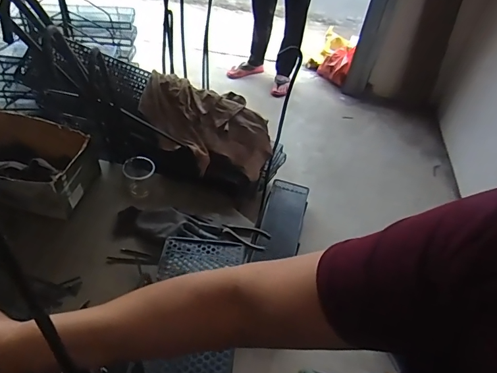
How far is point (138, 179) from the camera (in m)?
0.84
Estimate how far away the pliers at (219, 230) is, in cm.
80.1
